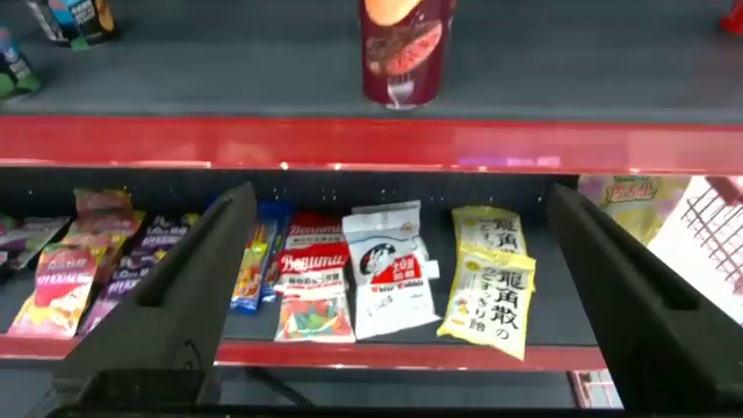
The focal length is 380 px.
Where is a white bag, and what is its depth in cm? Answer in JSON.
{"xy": [389, 279], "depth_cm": 64.0}
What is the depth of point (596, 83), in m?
0.331
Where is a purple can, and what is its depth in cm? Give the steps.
Pixel: (404, 47)
Edges: (362, 54), (444, 54)
Size in pixels = 444 − 362 = 82 px
True size ≈ 6.0 cm
Distance from the camera = focal length × true size / size in pixels = 380 × 6.0 / 82 = 27.8 cm
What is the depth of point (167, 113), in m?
0.307
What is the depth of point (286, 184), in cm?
75.6
